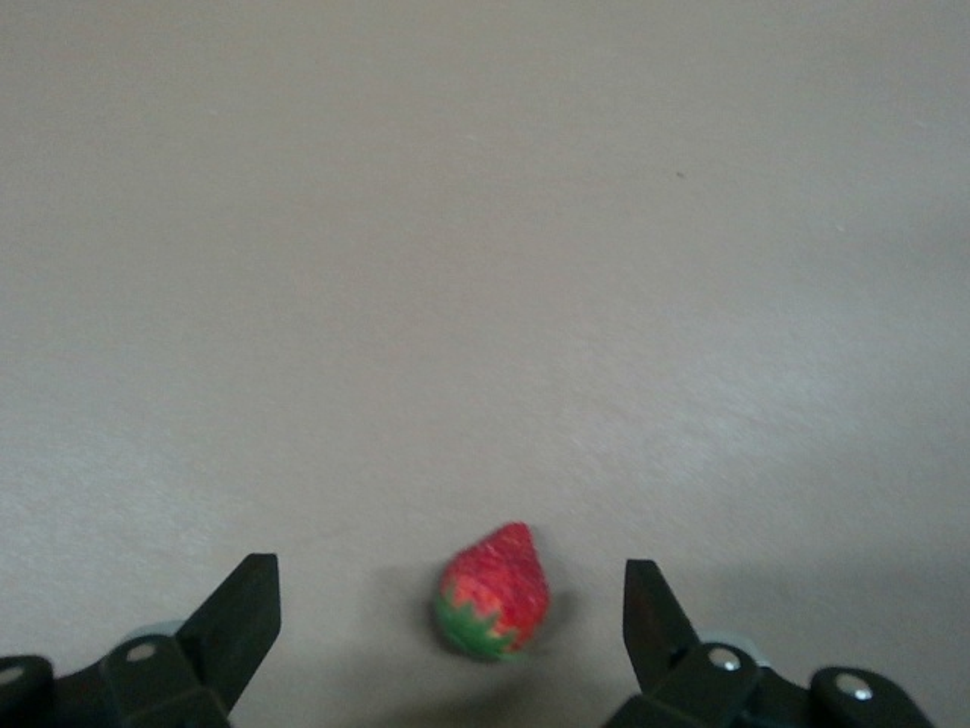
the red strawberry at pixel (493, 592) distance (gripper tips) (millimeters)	15
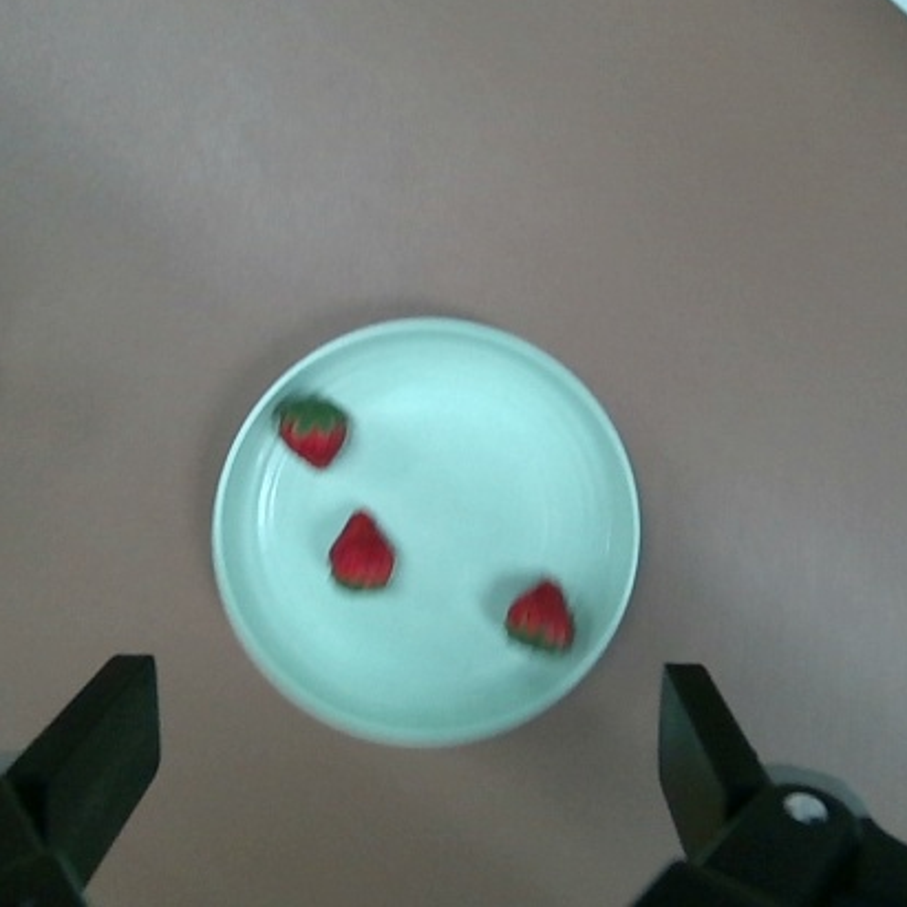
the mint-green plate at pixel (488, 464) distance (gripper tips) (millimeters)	255
